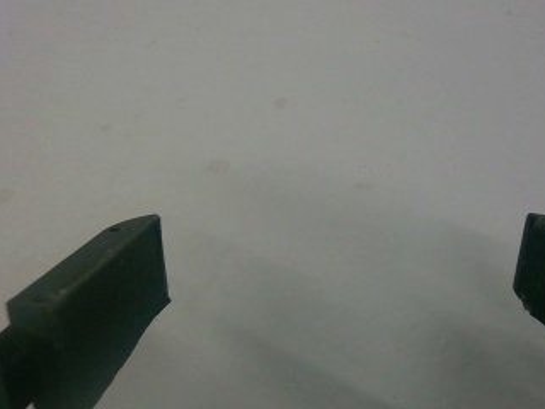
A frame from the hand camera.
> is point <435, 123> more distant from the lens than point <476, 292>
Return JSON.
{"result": true}
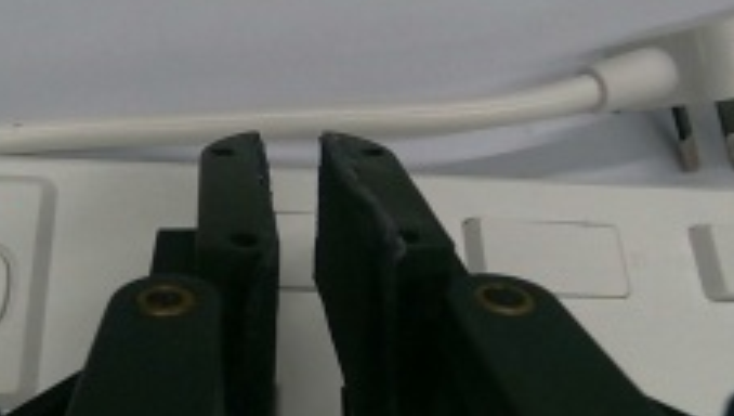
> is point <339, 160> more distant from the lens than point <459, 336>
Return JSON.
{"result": true}
